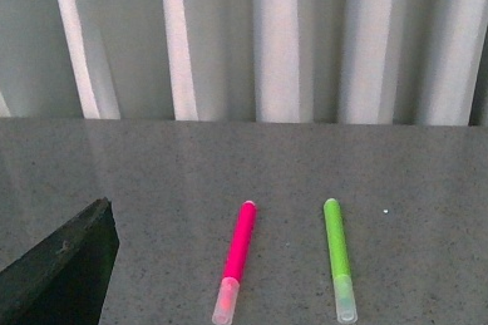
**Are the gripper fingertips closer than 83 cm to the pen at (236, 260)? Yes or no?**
yes

